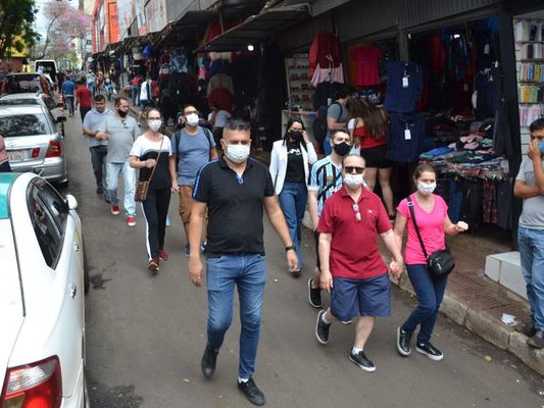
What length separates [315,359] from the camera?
4.58 meters

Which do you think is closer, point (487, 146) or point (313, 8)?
point (487, 146)

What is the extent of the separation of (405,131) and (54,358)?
589 cm

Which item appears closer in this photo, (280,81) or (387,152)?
(387,152)

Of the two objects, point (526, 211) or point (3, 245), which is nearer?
point (3, 245)

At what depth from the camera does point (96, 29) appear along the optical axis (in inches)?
2520

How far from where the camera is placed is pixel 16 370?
96.4 inches

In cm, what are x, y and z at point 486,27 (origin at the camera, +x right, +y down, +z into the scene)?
(311, -257, 808)

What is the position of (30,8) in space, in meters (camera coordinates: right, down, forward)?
(-12.03, -9.72, 28.09)

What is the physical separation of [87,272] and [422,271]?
3.41 meters

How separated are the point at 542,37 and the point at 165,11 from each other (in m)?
19.8

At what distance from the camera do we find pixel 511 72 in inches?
229

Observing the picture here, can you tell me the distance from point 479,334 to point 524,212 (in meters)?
1.22

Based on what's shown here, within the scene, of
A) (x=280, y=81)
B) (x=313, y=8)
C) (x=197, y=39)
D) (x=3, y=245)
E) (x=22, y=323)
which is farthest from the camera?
(x=197, y=39)

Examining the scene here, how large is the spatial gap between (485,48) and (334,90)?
99.4 inches

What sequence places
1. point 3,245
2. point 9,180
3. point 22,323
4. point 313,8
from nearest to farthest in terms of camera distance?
1. point 22,323
2. point 3,245
3. point 9,180
4. point 313,8

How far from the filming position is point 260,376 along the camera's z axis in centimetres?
430

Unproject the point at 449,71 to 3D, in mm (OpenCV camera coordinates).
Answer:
(2915, -2169, 9146)

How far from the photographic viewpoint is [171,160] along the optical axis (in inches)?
260

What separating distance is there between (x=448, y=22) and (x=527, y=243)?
335 cm

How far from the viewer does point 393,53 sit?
30.4ft

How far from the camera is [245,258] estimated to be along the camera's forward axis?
12.4 ft

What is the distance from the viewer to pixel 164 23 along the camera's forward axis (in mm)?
23660
